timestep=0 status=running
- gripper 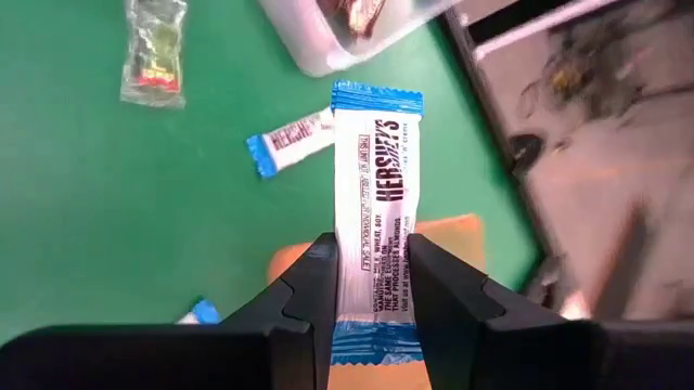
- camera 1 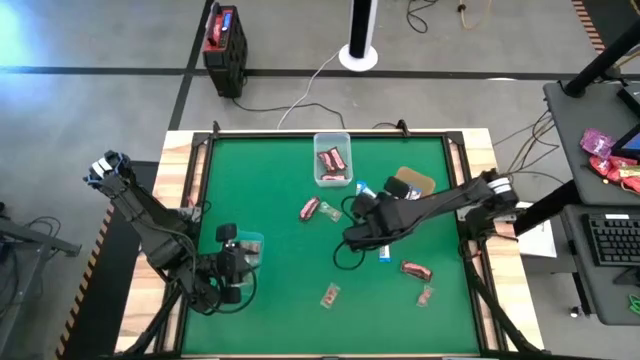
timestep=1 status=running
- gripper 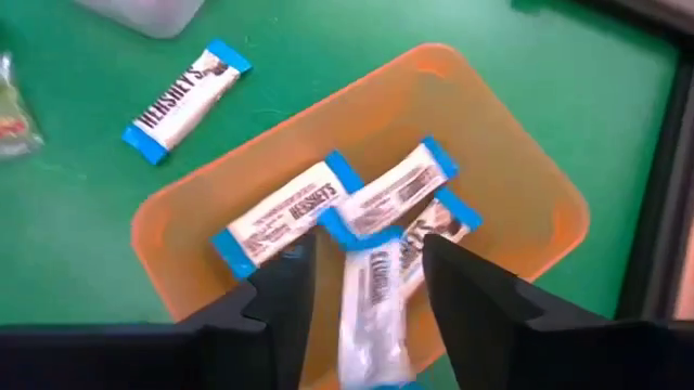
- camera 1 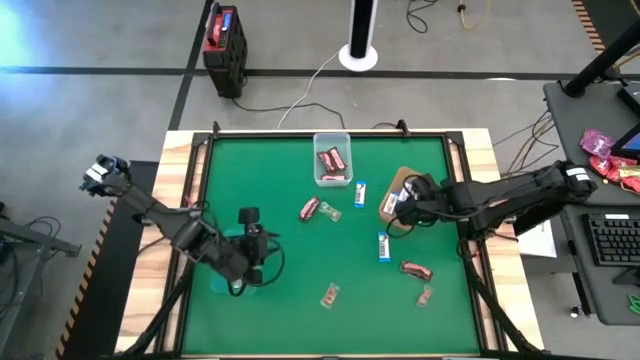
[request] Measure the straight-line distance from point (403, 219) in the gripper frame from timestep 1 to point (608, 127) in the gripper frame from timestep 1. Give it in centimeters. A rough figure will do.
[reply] 17cm
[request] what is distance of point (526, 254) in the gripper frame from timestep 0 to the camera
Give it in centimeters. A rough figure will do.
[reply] 47cm
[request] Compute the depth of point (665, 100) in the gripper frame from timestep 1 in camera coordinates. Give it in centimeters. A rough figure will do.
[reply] 26cm
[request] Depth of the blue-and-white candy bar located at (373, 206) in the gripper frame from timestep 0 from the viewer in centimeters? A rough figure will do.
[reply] 10cm
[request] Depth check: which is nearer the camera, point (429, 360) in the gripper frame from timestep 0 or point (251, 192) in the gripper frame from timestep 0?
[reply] point (429, 360) in the gripper frame from timestep 0
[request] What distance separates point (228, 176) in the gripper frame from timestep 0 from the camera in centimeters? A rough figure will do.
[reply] 26cm
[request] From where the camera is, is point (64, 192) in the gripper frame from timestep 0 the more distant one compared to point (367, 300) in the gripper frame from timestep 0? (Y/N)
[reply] Y
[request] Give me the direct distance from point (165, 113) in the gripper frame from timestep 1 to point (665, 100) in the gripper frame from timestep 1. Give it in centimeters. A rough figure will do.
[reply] 36cm
